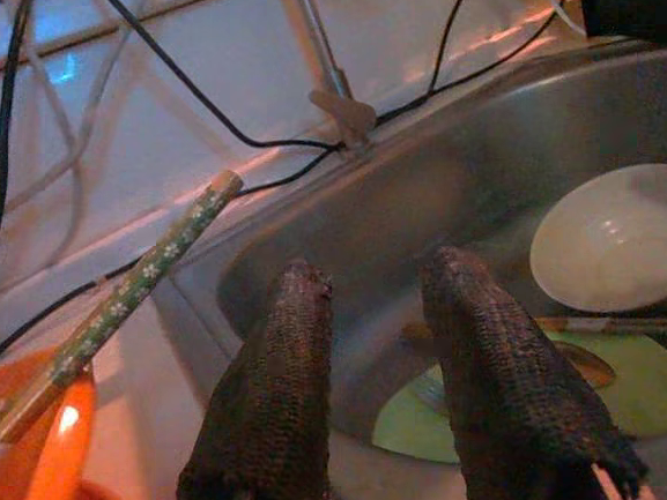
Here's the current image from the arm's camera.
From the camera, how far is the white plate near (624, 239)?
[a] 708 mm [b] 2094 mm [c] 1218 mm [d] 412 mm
[d] 412 mm
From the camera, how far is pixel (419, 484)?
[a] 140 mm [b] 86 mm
[a] 140 mm
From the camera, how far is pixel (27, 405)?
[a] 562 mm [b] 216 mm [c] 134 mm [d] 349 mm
[c] 134 mm
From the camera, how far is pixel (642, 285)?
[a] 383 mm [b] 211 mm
[a] 383 mm
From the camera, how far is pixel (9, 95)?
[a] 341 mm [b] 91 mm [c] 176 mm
[a] 341 mm
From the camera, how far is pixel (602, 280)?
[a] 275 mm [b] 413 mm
[b] 413 mm
